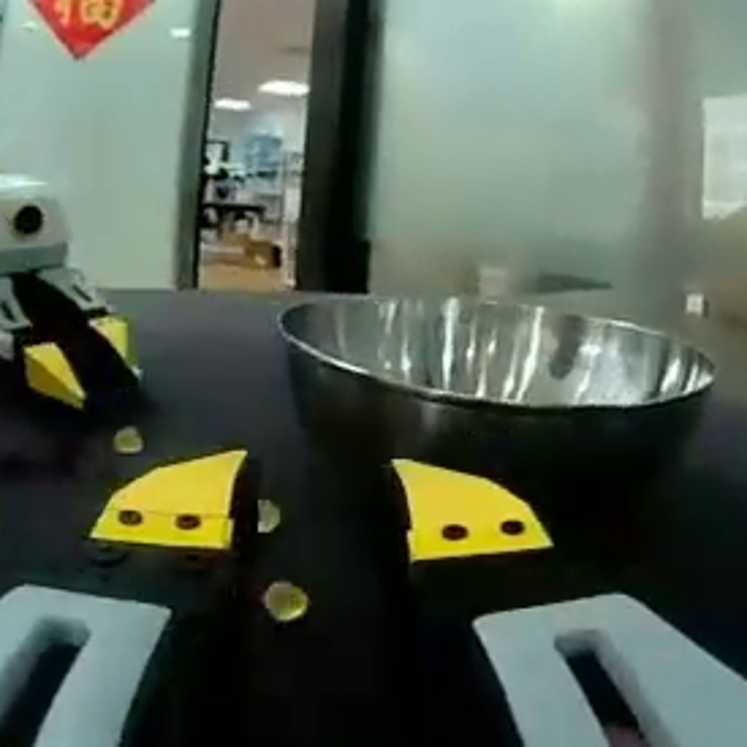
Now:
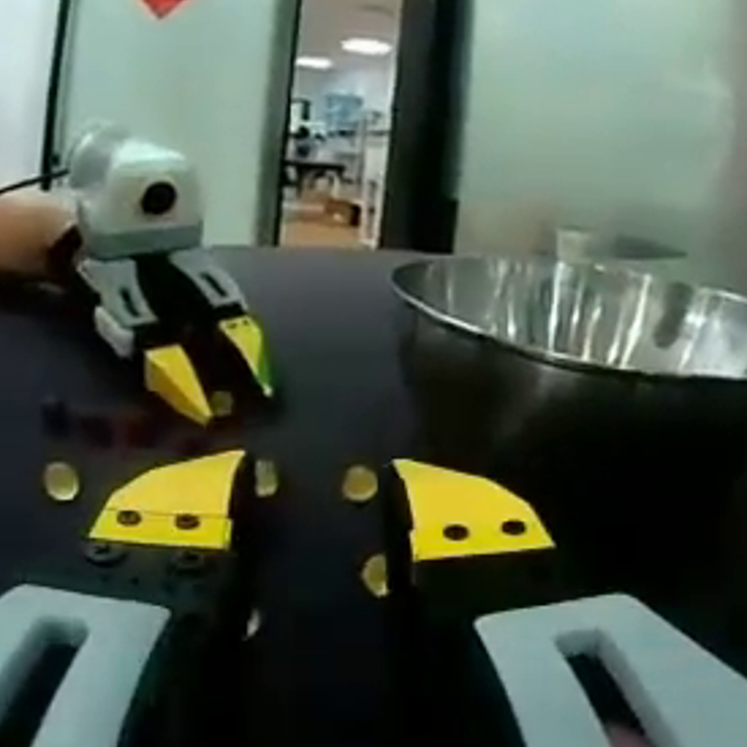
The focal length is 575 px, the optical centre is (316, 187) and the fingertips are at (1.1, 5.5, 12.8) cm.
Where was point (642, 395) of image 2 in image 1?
[528, 428]
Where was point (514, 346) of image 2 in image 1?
[402, 385]
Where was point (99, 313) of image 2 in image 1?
out of view
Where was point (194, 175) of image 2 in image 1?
[59, 200]
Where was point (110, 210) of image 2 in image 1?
out of view
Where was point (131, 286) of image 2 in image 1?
[9, 299]
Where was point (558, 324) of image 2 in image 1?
[453, 360]
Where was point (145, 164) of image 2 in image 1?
[14, 190]
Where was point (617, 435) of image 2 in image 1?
[511, 464]
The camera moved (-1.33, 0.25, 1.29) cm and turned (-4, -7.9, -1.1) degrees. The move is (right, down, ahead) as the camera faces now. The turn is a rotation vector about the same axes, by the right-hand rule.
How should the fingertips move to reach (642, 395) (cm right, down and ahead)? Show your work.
Same point in image 1: (528, 428)
Lens distortion: too large to triangulate
Estimated depth ≈ 13.9 cm
Right of the camera ≈ 9.4 cm
Down from the camera ≈ 6.0 cm
From the fingertips = (right, down, depth) - fingertips = (9.4, 6.0, 13.9) - (1.1, 5.5, 12.8) = (8.3, 0.5, 1.1) cm
Between the fingers? no
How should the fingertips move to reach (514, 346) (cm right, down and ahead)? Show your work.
Same point in image 1: (402, 385)
Lens distortion: too large to triangulate
Estimated depth ≈ 16.3 cm
Right of the camera ≈ 6.0 cm
Down from the camera ≈ 4.8 cm
From the fingertips = (right, down, depth) - fingertips = (6.0, 4.8, 16.3) - (1.1, 5.5, 12.8) = (4.9, -0.7, 3.5) cm
Between the fingers? no
